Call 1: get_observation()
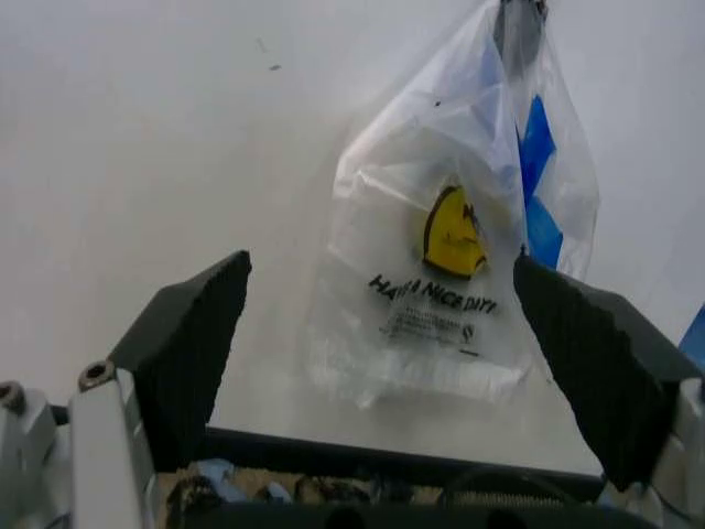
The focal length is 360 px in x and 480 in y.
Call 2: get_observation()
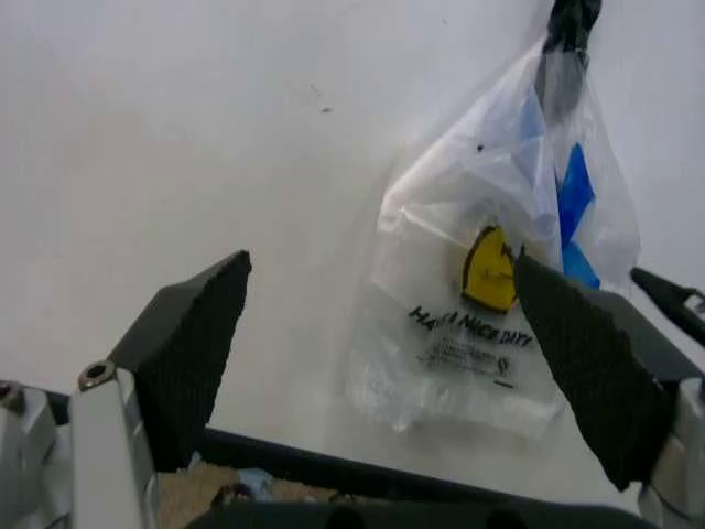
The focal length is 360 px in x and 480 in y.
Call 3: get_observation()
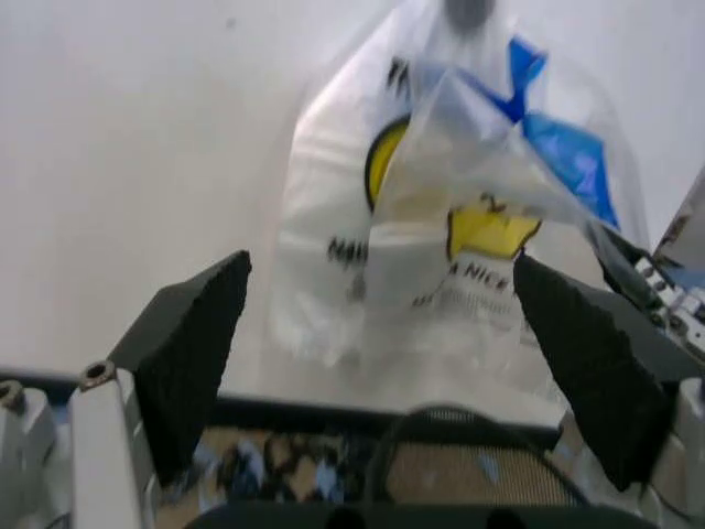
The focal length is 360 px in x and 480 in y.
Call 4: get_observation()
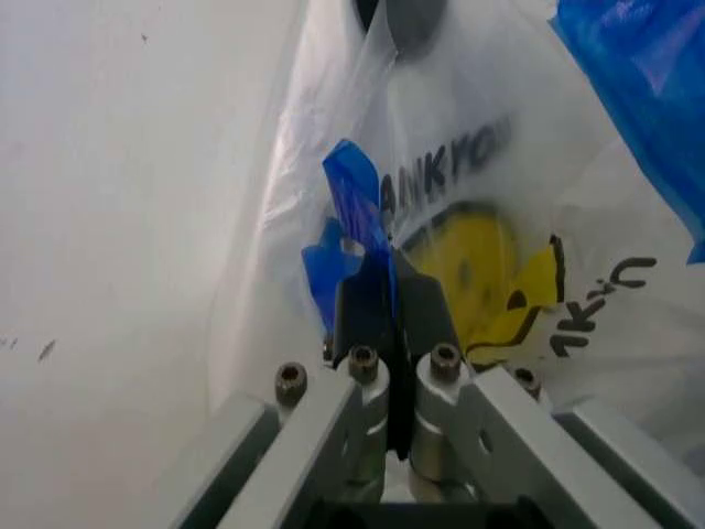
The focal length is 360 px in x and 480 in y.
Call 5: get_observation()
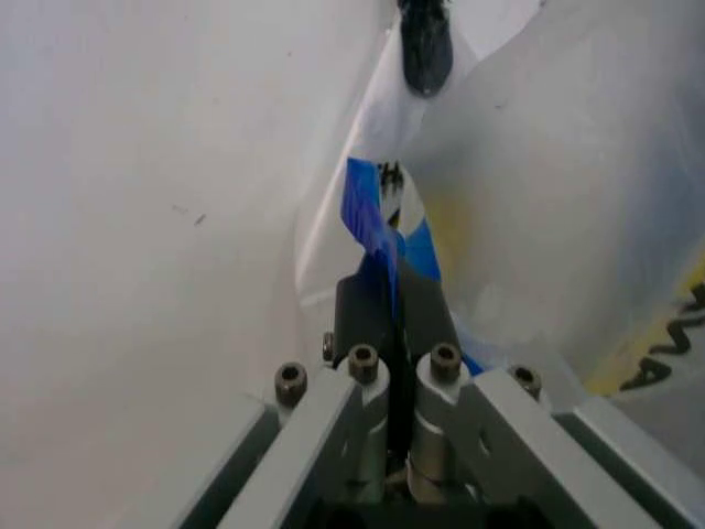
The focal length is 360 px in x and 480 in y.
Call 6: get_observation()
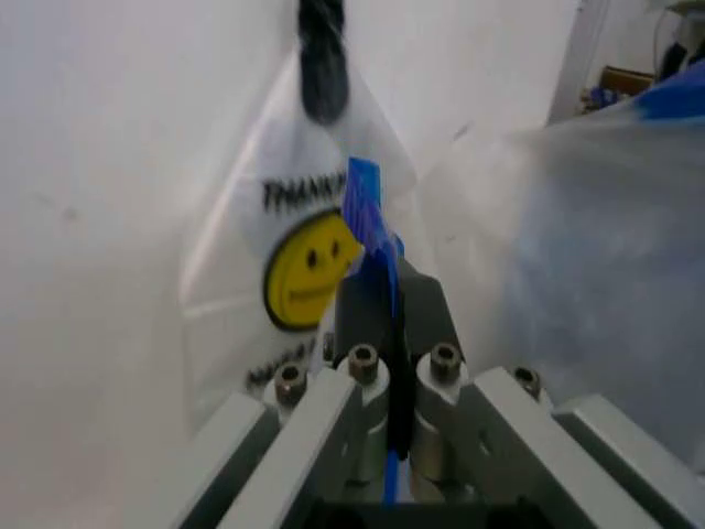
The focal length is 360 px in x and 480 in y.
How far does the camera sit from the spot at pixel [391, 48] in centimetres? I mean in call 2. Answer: 40.1 centimeters
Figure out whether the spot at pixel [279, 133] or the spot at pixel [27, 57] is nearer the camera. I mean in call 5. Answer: the spot at pixel [27, 57]
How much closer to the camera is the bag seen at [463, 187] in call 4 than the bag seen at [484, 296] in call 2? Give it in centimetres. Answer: 20.3 centimeters
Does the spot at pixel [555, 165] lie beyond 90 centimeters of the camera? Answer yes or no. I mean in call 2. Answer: no
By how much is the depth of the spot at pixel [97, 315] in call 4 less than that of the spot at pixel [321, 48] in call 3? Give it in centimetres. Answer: 19.5 centimeters
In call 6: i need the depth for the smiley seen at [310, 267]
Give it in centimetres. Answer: 41.7 centimeters
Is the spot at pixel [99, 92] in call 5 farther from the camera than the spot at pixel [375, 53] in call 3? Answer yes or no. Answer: no
